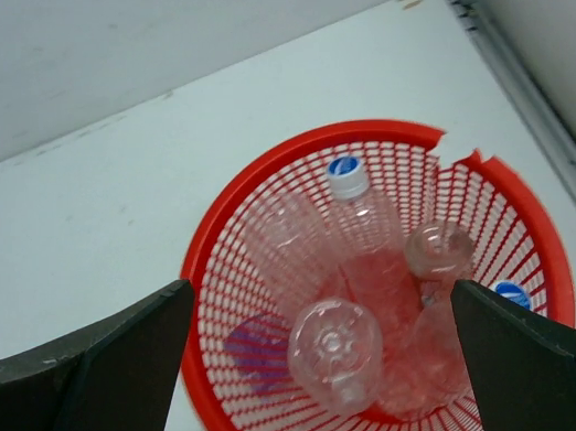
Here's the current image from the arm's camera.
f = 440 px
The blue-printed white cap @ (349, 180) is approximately 3 cm in width.
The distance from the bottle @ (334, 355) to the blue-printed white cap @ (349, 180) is 12 cm.
